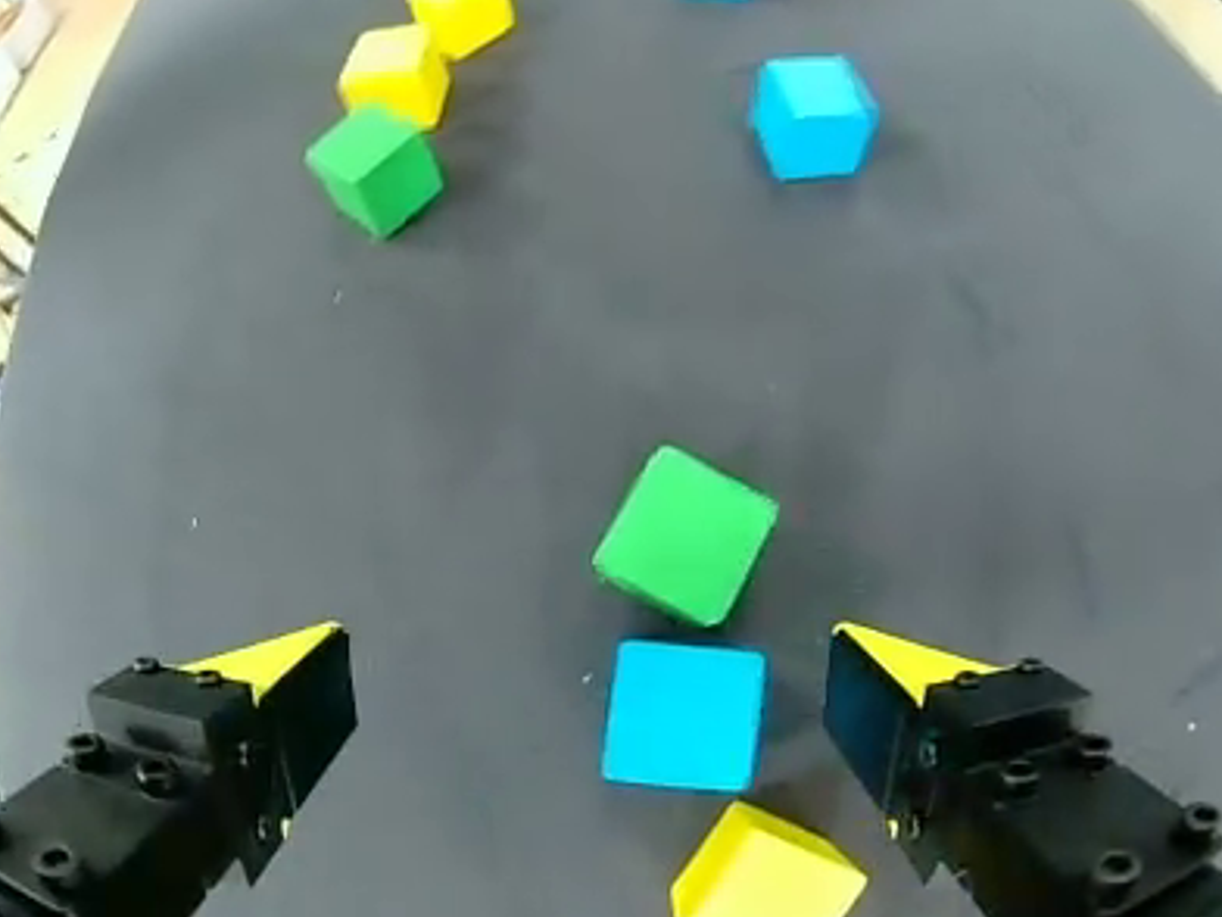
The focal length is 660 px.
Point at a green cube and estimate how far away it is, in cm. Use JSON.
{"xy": [687, 538], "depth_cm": 13.6}
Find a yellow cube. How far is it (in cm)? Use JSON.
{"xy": [462, 4], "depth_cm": 22.5}
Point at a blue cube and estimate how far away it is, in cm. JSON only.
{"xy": [687, 709], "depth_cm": 12.2}
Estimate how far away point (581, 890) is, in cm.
13.2
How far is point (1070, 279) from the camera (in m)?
0.19
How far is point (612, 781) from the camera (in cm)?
14.3
